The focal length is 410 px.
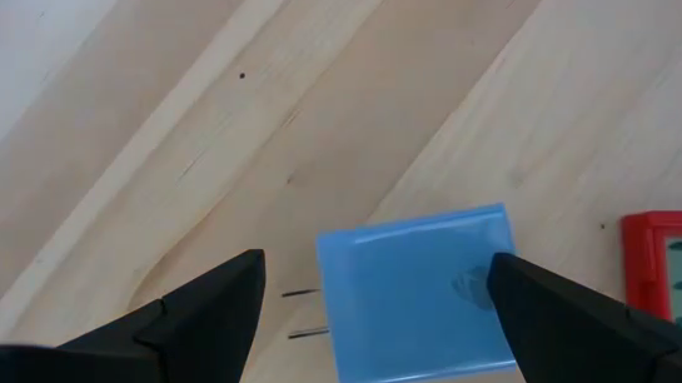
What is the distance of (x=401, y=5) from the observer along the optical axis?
0.151m

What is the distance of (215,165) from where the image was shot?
0.152 metres

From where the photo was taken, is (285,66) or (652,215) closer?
(652,215)

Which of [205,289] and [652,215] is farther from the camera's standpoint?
[652,215]

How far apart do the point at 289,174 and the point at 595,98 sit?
0.108 metres

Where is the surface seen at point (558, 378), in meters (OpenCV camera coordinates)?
(0.042, 0.036, 0.078)

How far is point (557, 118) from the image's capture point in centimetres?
13.8

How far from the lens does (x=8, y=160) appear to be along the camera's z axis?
6.48 inches

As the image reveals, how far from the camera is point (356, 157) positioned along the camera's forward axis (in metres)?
0.146

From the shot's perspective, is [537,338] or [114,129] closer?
[537,338]

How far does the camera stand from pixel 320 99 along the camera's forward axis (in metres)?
0.150

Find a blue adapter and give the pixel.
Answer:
[417, 297]

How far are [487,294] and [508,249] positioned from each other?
0.045 feet

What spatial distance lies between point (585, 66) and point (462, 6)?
0.047m

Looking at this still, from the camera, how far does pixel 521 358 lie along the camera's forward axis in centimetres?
9.0

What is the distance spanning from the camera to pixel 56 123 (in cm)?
16.4

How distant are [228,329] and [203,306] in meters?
0.012

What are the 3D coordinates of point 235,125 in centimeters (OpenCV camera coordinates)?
(-4.0, -2.5, 15.3)
